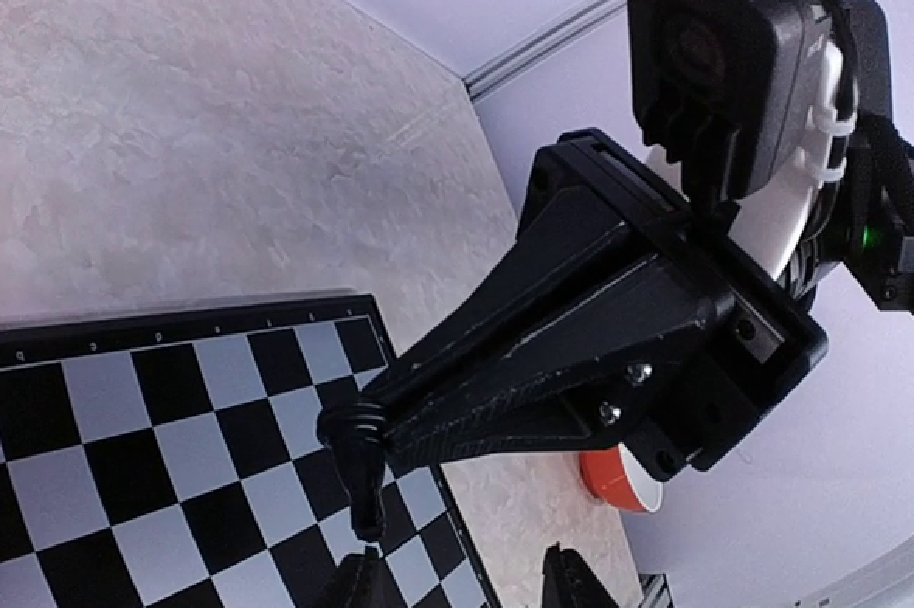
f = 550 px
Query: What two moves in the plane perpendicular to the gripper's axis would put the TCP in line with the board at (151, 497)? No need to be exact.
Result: Left 12 centimeters / down 6 centimeters
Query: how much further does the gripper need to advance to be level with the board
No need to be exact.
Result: Approx. 6 centimeters
